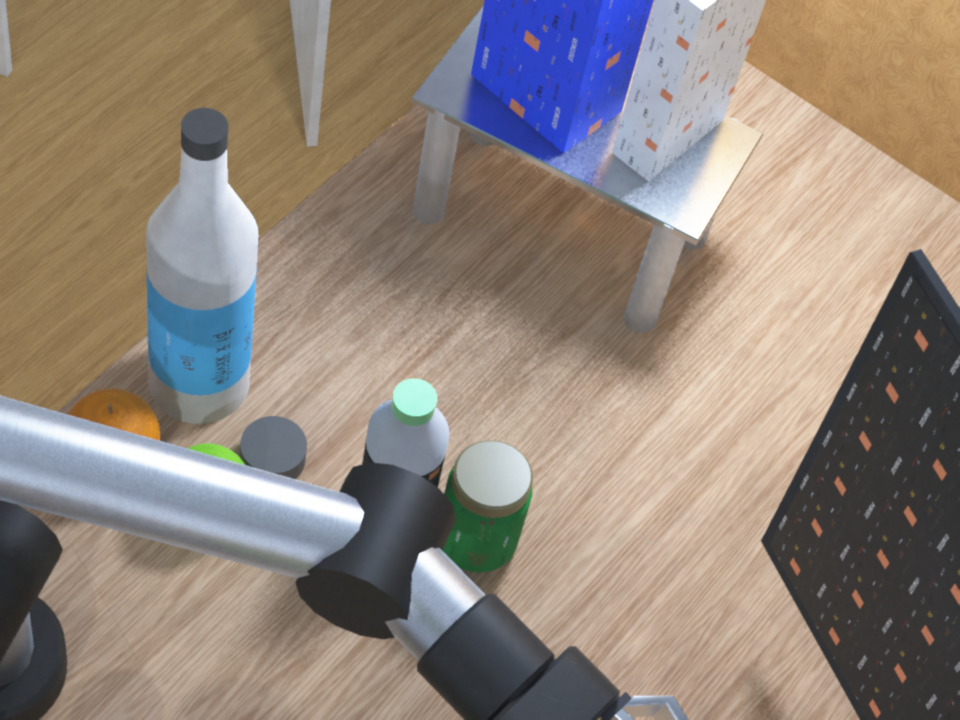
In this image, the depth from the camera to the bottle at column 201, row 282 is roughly 1.35 m.
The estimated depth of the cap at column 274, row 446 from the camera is 1.47 m.
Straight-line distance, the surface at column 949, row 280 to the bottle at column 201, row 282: 0.66 m.
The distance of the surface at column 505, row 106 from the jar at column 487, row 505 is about 0.33 m.
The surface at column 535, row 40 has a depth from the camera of 1.45 m.
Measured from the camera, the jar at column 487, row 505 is 1.38 m away.
